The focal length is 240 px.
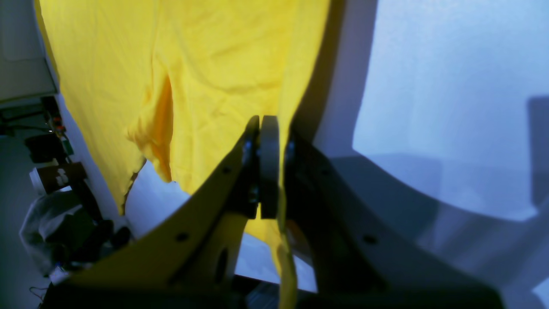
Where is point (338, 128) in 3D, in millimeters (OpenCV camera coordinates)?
(28, -12, 104)

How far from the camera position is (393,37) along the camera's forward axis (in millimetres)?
86

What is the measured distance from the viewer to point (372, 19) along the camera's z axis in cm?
8.9

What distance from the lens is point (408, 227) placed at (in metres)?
0.10

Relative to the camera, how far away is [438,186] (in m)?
0.09

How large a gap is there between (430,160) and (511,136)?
0.079ft

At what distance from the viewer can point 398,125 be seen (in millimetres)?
94

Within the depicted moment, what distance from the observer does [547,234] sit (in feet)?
0.25

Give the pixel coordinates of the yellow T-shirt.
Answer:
(206, 77)

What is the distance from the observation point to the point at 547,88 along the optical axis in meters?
0.07

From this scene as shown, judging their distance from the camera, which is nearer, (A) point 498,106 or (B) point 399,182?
(A) point 498,106

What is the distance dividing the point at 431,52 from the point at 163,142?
7.81 inches

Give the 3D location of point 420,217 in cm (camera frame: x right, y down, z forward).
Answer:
(6.2, 2.7, 10.0)

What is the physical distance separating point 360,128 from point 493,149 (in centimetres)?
4.5

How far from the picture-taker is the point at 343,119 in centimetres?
10.4

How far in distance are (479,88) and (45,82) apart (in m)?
0.90

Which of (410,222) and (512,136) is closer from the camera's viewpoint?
(512,136)
